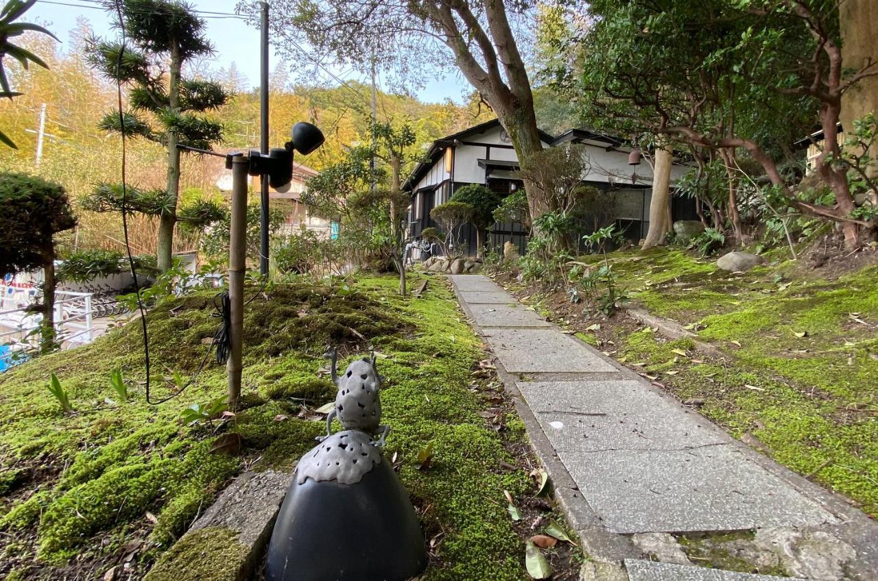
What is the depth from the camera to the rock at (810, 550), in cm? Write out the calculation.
Edge pixels: (753, 541), (855, 558)
Real size across the view ≈ 25.9 cm
Size in pixels = √((855 - 753)² + (558 - 541)²) = 103 px
Focal length ≈ 420 px
Distance = focal length · real size / size in pixels = 420 · 25.9 / 103 = 105.6 cm
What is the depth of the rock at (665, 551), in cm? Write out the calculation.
Edge pixels: (631, 537), (692, 564)
Real size across the view ≈ 17.1 cm
Size in pixels = √((692 - 631)² + (564 - 537)²) = 67 px
Distance = focal length · real size / size in pixels = 420 · 17.1 / 67 = 107.2 cm
